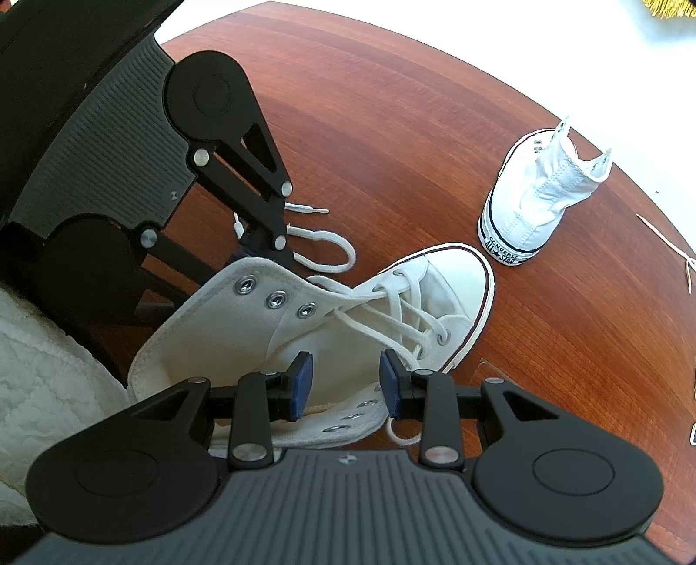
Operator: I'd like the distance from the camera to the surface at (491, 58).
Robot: 445 millimeters
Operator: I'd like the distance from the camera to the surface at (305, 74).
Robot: 403 millimeters
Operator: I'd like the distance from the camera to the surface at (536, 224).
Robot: 235 millimeters
